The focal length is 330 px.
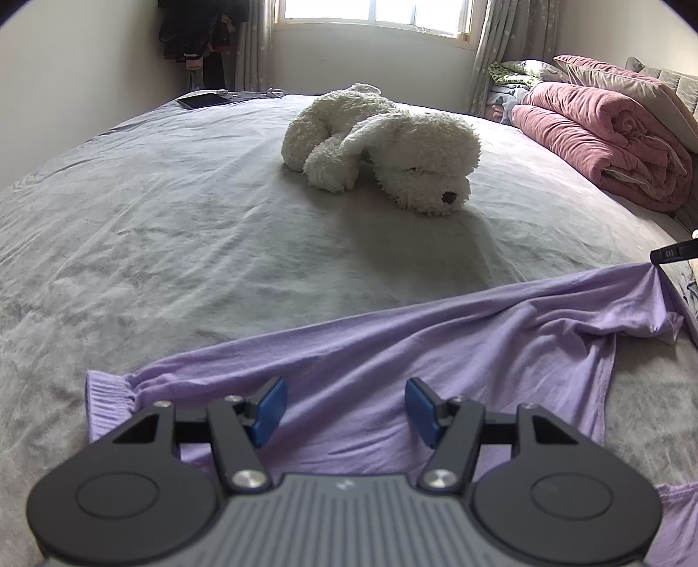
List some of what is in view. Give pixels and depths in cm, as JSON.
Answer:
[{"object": "grey bed sheet", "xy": [175, 227], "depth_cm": 28.4}, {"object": "tablet", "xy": [203, 100], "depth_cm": 104.1}, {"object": "lilac long-sleeved garment", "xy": [393, 358], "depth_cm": 18.1}, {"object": "white plush dog", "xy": [384, 148], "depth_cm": 31.9}]

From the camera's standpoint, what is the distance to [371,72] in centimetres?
184.5

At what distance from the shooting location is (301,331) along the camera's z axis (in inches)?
7.64

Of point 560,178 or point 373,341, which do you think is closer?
point 373,341

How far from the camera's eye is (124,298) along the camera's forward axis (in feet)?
0.681

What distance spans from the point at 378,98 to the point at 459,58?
2.077 metres

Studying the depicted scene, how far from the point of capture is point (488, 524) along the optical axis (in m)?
0.044

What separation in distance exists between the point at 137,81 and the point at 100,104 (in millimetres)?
360

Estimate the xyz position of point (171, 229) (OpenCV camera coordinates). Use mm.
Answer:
(-168, -76, 280)

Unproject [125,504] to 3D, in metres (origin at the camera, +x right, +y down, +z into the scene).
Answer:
(-0.042, 0.038, 0.044)

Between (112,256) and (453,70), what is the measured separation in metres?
2.402

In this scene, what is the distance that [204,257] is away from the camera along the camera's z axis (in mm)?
248

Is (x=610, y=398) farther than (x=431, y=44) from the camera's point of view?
No

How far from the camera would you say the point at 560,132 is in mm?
763

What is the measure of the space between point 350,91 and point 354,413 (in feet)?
1.517

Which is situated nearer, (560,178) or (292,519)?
(292,519)

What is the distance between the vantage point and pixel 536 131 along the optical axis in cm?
89.5

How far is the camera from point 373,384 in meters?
0.171
